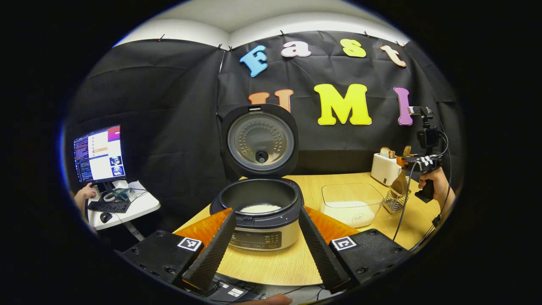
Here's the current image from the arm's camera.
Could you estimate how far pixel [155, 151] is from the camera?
About 636 millimeters from the camera.
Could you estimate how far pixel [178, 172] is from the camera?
About 766 millimeters from the camera.
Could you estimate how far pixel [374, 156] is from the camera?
About 584 millimeters from the camera.
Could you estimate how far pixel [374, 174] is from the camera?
About 583 millimeters from the camera.
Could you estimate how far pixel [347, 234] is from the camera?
About 72 millimeters from the camera.
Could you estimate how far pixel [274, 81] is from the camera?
About 785 millimeters from the camera.
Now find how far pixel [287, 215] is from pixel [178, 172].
Looks like 862 millimeters.
